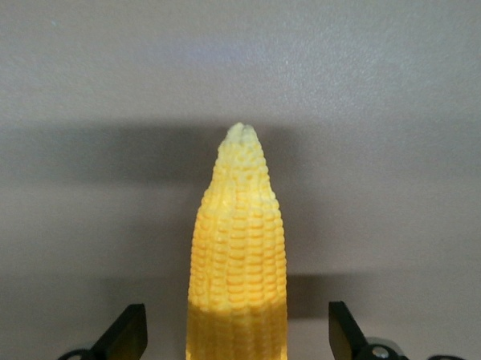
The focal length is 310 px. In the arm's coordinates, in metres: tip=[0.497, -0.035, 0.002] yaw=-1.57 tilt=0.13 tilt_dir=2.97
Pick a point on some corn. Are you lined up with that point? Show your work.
Corn: pixel (236, 345)
Where the gripper would land: (238, 306)
Error right in the image ≈ 0.003 m
Error up in the image ≈ 0.008 m (as if seen from straight overhead; perspective puts the point's pixel below the landing spot)
Image right, in the arm's axes = (cos(yaw), sin(yaw)) = (cos(-1.57), sin(-1.57)) = (0.001, -1.000)
Image up, in the arm's axes = (-sin(yaw), cos(yaw)) = (1.000, 0.001)
Move = error right × image right + error up × image up = 0.003 × (0.001, -1.000) + 0.008 × (1.000, 0.001) = (0.008, -0.003) m
Goal = tip + move = (0.497, -0.035) + (0.008, -0.003) = (0.505, -0.038) m
Length of the move = √(0.008² + (-0.003)²) = 0.009 m
Lined up (within 0.02 m)? 0.009 < 0.02, so yes
